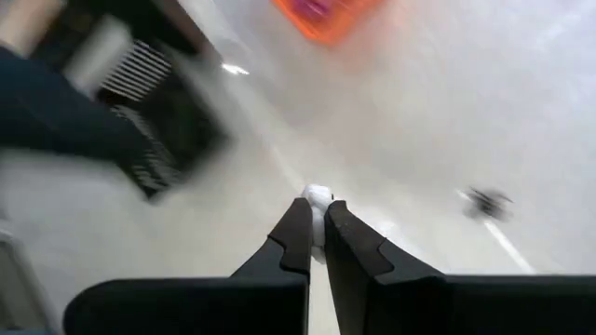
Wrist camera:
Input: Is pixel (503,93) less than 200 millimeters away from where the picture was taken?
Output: no
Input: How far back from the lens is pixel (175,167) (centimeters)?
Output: 36.4
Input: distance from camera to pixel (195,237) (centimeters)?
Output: 35.8
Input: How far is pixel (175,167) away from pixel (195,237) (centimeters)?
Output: 8.7
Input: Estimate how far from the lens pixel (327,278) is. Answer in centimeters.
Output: 30.5
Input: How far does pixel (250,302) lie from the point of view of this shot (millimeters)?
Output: 34
